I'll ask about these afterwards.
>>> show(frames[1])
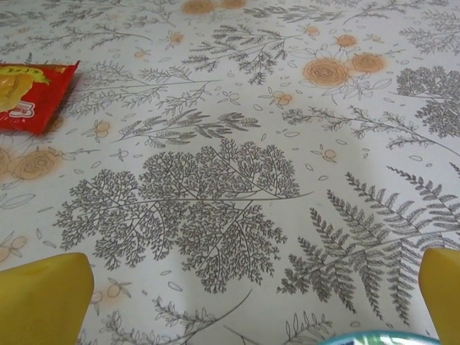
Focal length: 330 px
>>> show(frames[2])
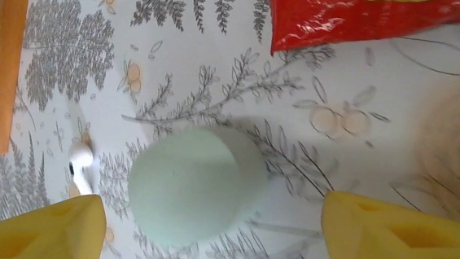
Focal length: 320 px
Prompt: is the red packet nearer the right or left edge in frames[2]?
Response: right

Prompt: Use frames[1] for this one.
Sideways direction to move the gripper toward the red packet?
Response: left

